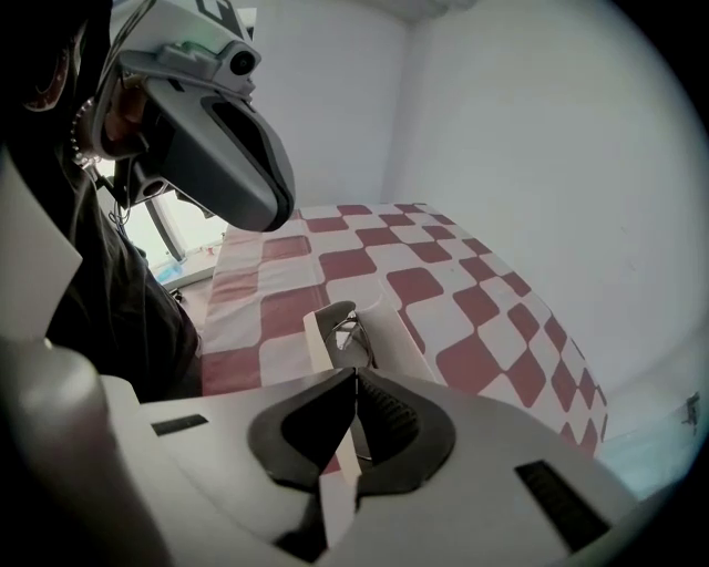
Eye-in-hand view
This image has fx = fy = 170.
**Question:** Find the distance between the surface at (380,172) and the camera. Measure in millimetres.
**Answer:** 1302

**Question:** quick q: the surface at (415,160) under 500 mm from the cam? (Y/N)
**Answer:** N

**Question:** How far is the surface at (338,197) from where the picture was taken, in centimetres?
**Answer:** 130.6

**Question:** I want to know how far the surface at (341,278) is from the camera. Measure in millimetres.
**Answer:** 242

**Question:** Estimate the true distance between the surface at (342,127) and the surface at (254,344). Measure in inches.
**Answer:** 54.3

